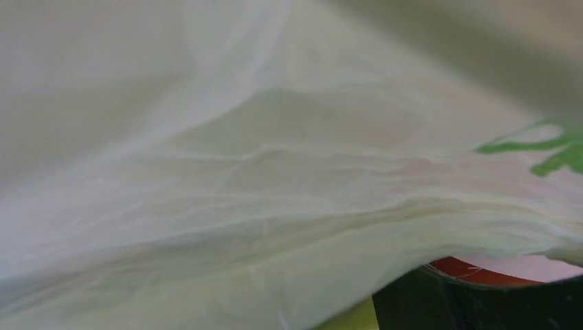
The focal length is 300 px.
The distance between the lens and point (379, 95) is 18.8cm.
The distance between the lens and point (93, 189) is 19.0cm.
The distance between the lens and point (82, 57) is 19.5cm.
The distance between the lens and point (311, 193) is 17.9cm.
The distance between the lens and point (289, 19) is 19.0cm.
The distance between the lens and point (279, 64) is 19.0cm.
